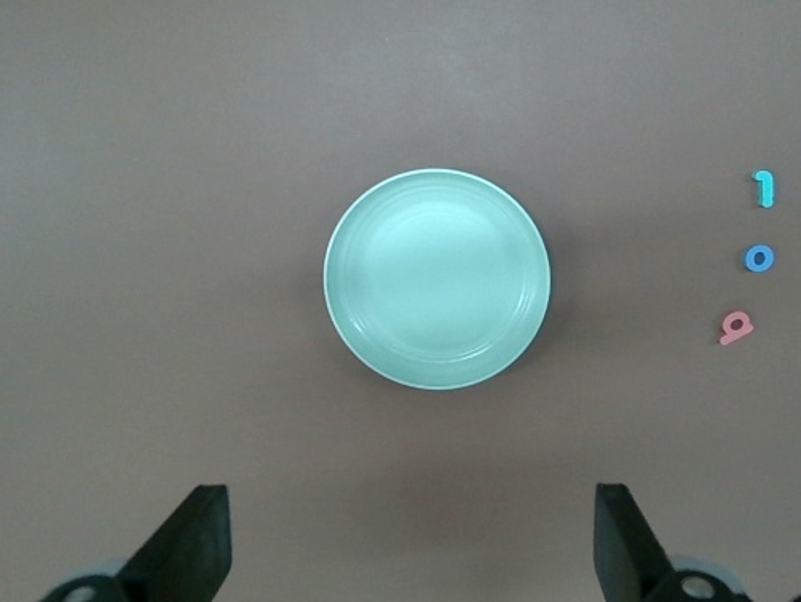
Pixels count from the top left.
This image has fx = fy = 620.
The estimated width of the green plate @ x=436, y=264 is 198 millimetres.
